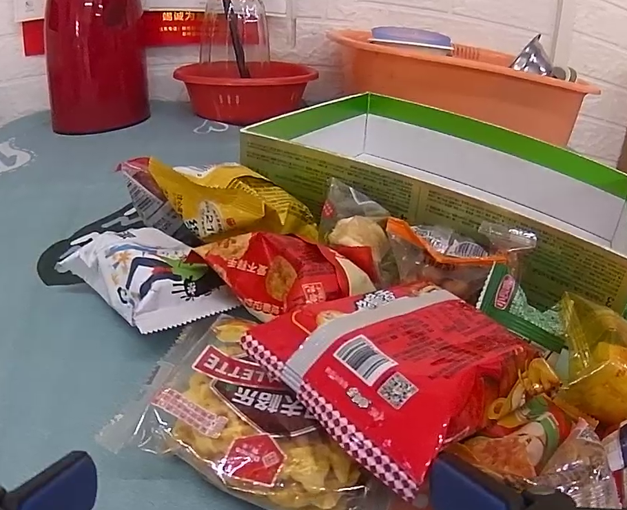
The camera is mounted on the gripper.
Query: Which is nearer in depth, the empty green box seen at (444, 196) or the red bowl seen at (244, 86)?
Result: empty green box
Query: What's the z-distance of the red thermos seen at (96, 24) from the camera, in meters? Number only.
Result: 0.544
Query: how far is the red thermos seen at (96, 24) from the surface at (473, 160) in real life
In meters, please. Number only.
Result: 0.458
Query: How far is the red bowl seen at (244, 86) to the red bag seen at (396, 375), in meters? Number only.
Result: 0.481
